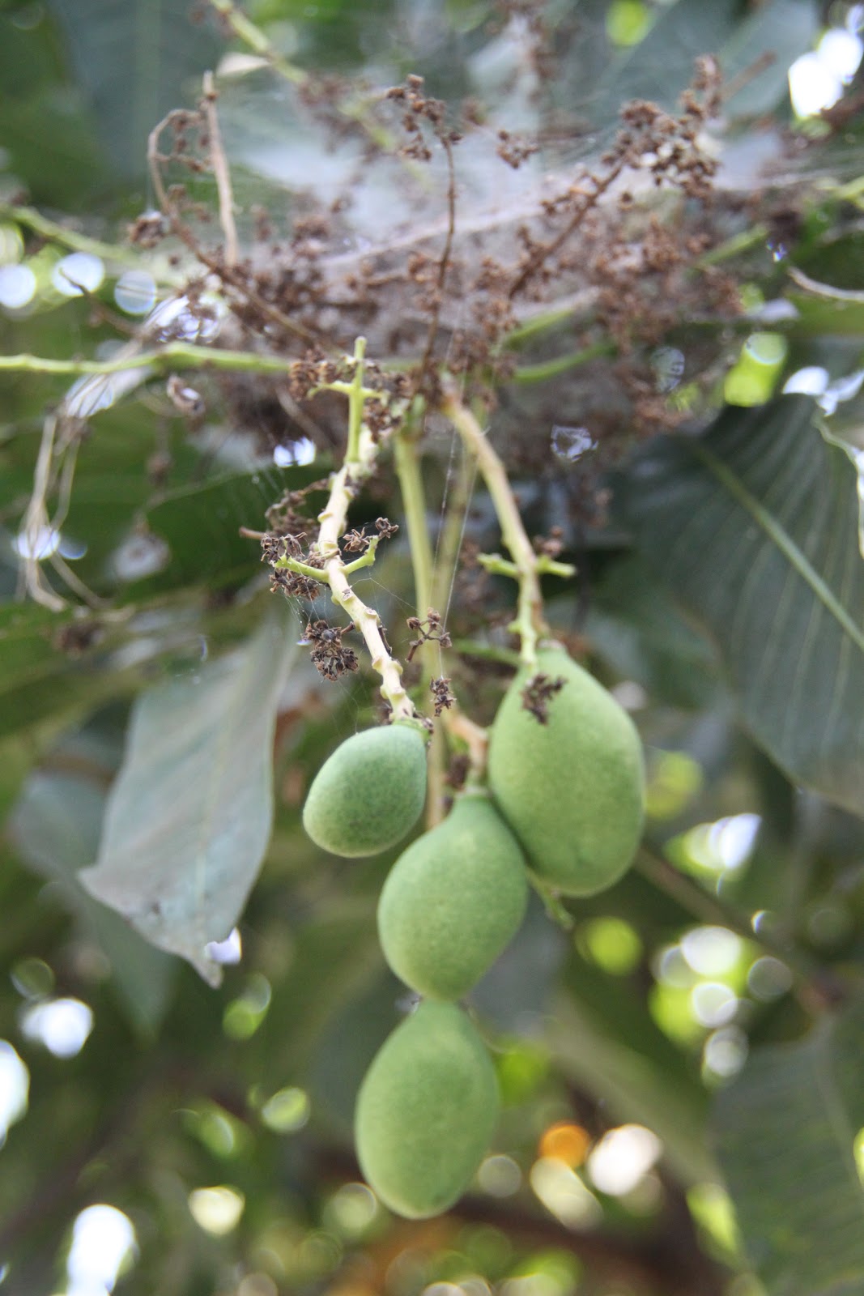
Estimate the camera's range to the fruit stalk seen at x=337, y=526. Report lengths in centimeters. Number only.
38.6
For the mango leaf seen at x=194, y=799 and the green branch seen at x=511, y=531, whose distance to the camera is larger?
mango leaf
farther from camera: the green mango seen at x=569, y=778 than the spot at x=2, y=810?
no
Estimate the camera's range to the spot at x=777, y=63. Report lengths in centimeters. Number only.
70.2
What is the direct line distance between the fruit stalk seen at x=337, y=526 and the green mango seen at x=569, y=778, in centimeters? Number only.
9.9
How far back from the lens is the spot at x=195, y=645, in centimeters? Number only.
65.3
